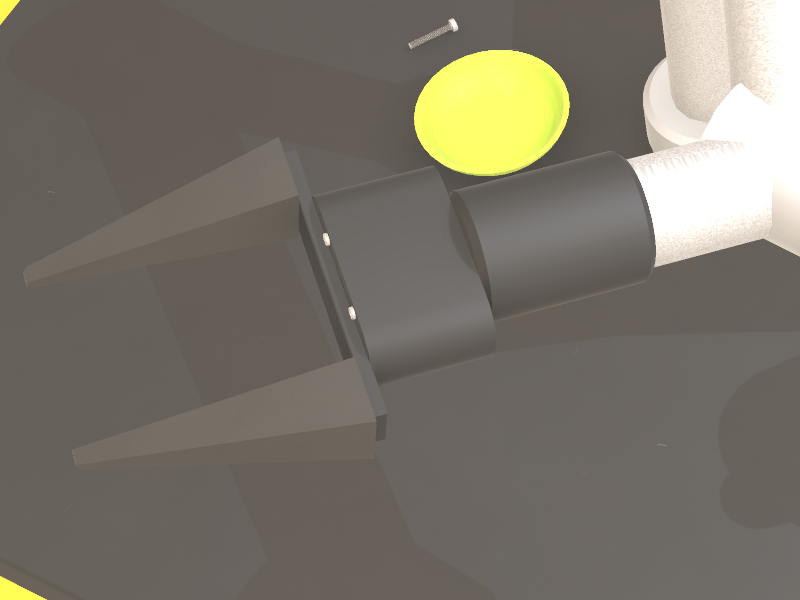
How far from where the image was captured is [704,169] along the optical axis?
912 millimetres

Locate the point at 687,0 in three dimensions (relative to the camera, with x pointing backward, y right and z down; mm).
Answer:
(-1184, 147, -153)

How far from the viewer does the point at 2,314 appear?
1.32 metres

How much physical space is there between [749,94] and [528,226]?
4.40 inches

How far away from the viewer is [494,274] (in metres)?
0.89

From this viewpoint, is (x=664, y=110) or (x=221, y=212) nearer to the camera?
(x=221, y=212)

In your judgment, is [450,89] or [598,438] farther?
[450,89]

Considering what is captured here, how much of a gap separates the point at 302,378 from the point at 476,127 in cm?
48.2

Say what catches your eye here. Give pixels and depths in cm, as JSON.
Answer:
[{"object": "bowl", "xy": [492, 112], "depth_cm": 133.3}]

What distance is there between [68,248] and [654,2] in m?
0.56

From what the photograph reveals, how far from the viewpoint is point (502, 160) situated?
4.307ft

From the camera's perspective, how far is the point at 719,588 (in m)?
1.15

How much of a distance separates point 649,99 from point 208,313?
0.893 feet

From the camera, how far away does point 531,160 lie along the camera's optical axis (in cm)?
128.9

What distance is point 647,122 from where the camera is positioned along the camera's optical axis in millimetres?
1284

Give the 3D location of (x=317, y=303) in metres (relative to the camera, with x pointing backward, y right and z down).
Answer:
(-1.285, -0.046, 0.002)

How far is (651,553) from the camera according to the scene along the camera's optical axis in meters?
1.17

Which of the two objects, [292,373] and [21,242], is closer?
[292,373]
